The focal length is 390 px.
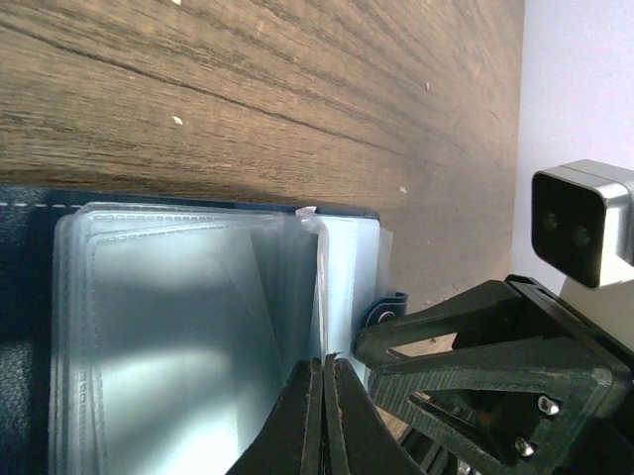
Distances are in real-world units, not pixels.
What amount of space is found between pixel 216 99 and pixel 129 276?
0.054 m

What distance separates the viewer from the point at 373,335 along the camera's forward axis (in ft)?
0.537

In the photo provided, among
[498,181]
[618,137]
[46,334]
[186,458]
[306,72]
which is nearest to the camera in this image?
[46,334]

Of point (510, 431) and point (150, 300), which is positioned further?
point (510, 431)

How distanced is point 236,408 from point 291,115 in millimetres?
97

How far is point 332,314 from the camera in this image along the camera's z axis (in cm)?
14.4

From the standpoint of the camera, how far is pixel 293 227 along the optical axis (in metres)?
0.131

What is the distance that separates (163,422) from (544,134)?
701 millimetres

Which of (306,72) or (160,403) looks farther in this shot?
(306,72)

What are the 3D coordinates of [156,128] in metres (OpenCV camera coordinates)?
(-0.040, -0.027, 0.093)

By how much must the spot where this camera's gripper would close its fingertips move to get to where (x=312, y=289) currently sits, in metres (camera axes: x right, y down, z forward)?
(-0.003, -0.019, 0.034)

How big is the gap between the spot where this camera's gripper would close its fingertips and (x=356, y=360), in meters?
0.073

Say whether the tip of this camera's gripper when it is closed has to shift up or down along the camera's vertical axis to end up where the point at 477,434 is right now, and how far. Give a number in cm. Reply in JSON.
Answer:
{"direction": "down", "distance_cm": 4.3}

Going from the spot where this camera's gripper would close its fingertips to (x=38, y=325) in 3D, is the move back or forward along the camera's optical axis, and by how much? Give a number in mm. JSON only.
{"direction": "back", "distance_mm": 23}

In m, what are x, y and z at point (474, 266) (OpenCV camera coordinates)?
(0.157, 0.026, 0.398)

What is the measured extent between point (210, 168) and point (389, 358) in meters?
0.117

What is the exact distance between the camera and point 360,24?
17.2 cm

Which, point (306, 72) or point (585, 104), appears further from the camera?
point (585, 104)

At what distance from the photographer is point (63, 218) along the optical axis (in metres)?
0.074

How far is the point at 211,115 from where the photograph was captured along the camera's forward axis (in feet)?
0.349

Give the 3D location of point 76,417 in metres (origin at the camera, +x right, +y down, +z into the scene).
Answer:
(-0.049, 0.035, 0.077)

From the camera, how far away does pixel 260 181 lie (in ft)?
0.408

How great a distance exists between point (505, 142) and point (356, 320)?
45.1 centimetres

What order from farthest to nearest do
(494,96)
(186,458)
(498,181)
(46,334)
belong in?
1. (498,181)
2. (494,96)
3. (186,458)
4. (46,334)

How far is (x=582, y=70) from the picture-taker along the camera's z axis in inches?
23.34

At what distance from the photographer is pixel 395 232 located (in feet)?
0.722

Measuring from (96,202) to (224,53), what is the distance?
5.7 centimetres
